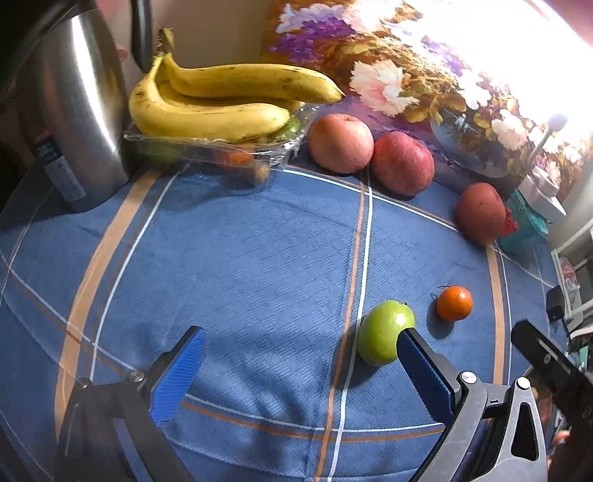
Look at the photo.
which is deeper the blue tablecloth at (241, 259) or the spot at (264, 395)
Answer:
The blue tablecloth at (241, 259), it's more distant.
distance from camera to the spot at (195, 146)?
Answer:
It's roughly 163 mm from the lens.
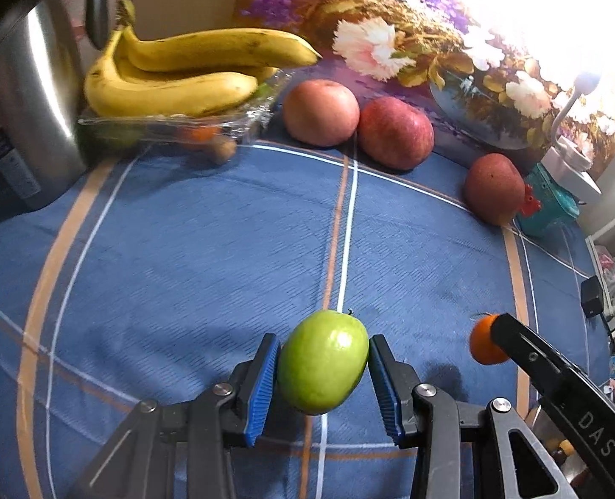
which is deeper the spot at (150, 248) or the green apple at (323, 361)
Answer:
The spot at (150, 248), it's more distant.
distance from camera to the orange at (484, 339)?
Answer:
It's roughly 118 mm from the lens.
